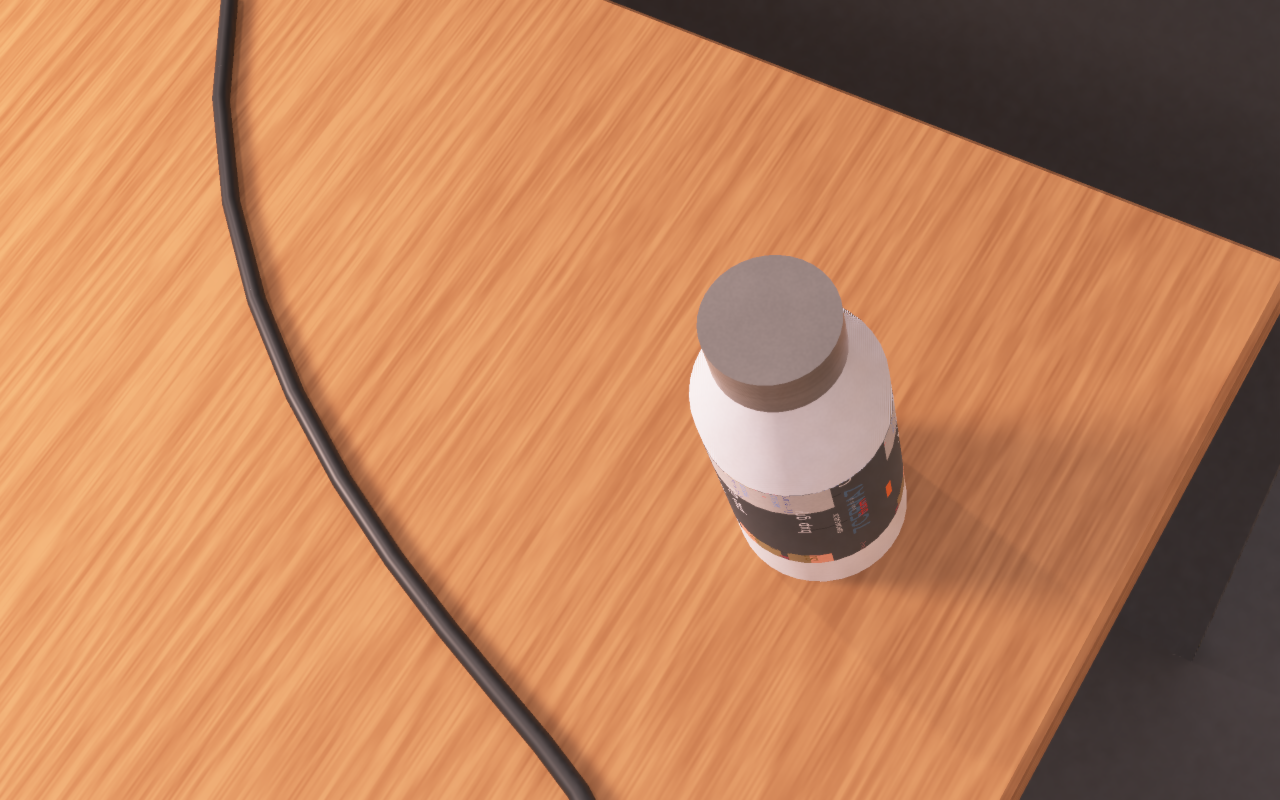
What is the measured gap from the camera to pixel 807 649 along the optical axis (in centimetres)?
37.8

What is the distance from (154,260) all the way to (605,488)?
17.4 centimetres

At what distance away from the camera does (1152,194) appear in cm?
62.3

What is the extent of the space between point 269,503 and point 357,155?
0.119 meters

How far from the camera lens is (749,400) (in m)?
0.305

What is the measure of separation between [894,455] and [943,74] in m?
0.332

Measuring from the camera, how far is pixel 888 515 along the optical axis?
1.201ft

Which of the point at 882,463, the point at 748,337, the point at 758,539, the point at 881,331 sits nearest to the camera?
the point at 748,337

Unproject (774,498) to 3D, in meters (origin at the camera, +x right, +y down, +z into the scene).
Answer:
(0.030, 0.022, 0.333)

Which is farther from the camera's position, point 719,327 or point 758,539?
point 758,539

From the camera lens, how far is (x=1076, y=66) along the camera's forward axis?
579 millimetres

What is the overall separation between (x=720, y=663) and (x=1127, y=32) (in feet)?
0.998

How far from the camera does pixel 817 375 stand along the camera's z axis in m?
0.299

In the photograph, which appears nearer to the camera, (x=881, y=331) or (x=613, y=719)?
(x=613, y=719)

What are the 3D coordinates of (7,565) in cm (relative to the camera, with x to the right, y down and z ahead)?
(-18.6, 4.9, 43.9)

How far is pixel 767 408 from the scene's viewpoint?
30.6 cm

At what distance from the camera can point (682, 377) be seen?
0.418 metres
